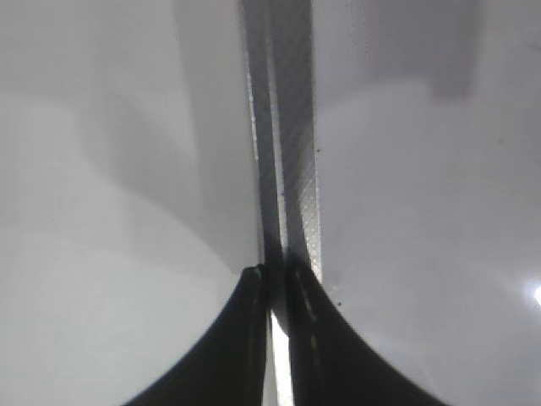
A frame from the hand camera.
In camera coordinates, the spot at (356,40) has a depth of 3.8 inches.
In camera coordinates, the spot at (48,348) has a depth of 4.9 inches.
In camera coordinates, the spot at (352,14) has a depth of 3.7 inches.
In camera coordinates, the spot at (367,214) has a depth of 4.4 inches.
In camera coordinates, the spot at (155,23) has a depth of 3.7 inches.
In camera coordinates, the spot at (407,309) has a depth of 5.0 inches.
